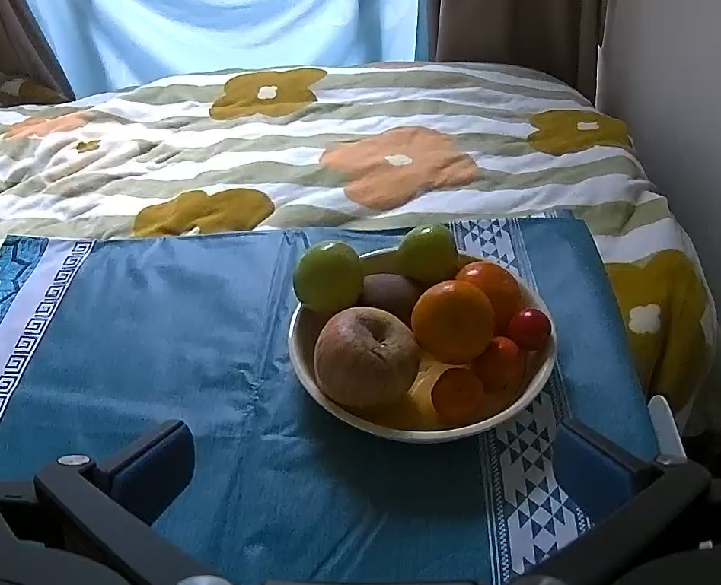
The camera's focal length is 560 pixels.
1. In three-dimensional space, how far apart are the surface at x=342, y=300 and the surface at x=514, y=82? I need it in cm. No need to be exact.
Just about 112 cm.
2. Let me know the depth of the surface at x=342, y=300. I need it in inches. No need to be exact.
That's 17 in.
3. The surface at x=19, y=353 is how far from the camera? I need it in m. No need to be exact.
I'd estimate 0.47 m.
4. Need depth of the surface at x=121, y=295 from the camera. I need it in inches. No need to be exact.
About 21 in.
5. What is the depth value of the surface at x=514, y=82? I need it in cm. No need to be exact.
Maybe 133 cm.
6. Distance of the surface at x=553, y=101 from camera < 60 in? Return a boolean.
true
